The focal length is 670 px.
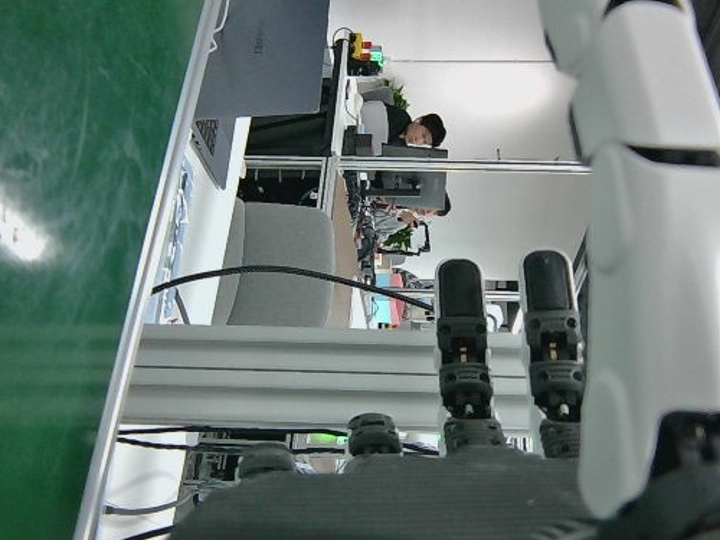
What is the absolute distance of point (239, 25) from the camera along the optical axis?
1127mm

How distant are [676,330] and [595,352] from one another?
11 millimetres

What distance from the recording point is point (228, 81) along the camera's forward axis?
3.541 feet

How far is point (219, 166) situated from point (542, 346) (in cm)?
110.7

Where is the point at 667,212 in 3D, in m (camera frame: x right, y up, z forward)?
(0.039, 0.007, 0.083)

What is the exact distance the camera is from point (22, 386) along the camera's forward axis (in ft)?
0.70

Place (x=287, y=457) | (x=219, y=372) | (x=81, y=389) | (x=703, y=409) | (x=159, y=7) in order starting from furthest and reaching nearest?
(x=219, y=372) → (x=159, y=7) → (x=81, y=389) → (x=287, y=457) → (x=703, y=409)

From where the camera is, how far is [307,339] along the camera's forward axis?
429mm

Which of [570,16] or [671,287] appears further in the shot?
[570,16]

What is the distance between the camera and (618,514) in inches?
3.29

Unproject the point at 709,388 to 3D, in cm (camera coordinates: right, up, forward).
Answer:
(4.2, -1.4, 7.8)

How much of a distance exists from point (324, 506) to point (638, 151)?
70mm

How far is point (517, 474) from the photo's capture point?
0.368ft

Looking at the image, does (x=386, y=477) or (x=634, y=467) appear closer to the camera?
(x=634, y=467)

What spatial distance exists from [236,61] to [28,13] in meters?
0.93

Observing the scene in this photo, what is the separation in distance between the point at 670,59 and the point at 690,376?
0.04 m

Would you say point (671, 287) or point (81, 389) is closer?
point (671, 287)

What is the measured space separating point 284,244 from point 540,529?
67.72 inches

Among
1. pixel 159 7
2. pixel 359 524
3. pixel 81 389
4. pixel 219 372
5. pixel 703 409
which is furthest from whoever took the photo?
pixel 219 372

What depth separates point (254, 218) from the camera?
179.7cm

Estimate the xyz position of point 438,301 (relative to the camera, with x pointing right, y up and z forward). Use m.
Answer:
(0.027, -0.011, 0.232)

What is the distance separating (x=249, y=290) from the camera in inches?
69.24

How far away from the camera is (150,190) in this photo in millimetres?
314
